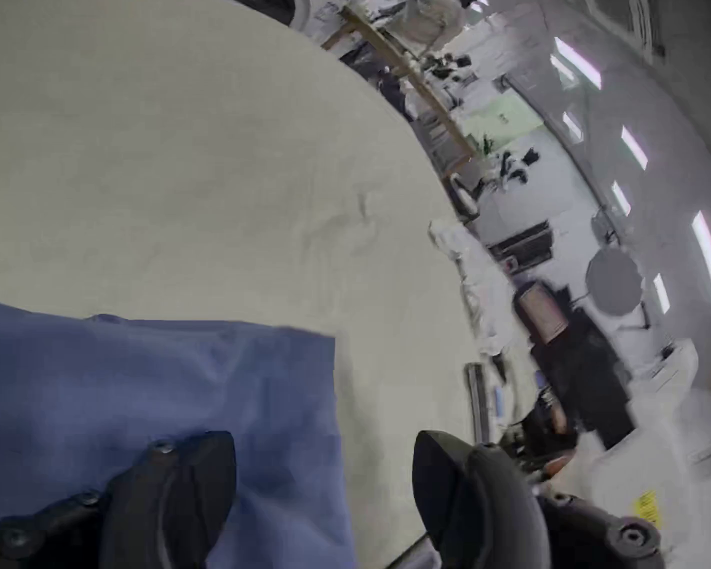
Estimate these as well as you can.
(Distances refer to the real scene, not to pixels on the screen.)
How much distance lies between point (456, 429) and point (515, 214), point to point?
479.4 cm
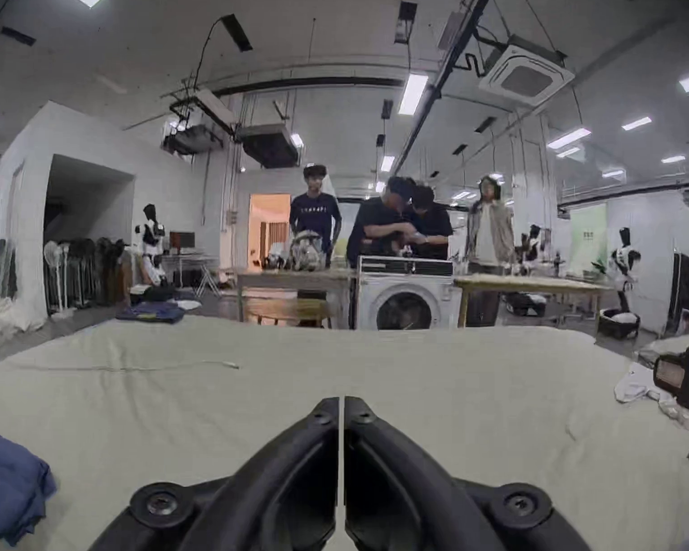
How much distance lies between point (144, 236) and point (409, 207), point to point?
347.3 cm
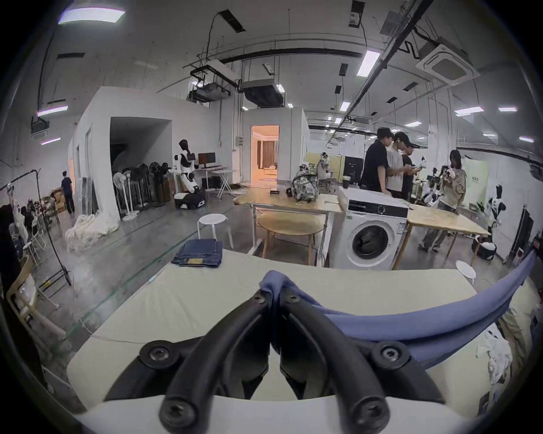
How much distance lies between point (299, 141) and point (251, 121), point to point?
207.2 cm
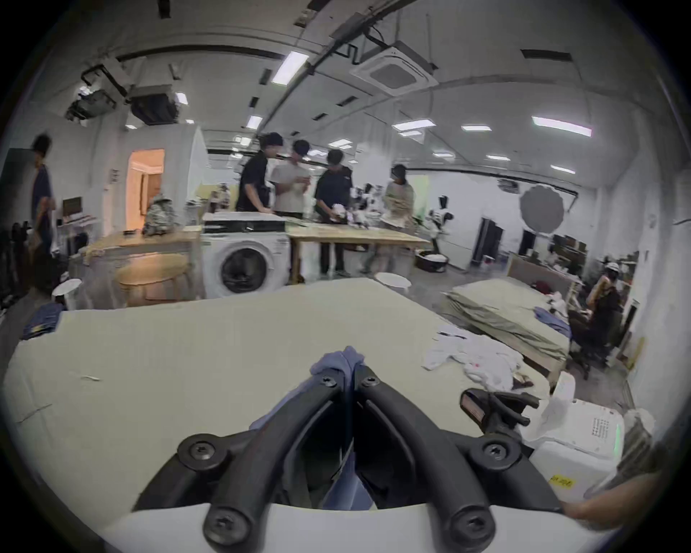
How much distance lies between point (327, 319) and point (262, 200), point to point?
151.5 cm
